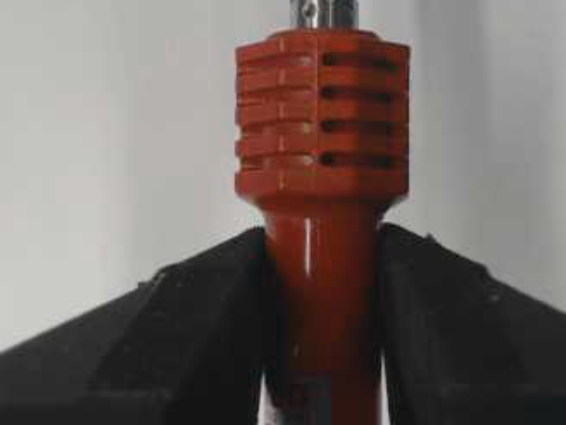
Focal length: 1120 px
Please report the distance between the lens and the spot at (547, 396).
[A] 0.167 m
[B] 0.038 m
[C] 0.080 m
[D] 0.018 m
C
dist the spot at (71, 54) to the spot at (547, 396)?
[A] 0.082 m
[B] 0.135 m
B
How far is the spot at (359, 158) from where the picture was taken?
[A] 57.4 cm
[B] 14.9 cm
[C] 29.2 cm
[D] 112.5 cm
B
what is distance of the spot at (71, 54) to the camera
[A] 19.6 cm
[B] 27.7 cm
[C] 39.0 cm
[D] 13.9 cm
A
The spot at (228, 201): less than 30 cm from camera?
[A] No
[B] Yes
B
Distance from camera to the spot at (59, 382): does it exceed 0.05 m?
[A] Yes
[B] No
A
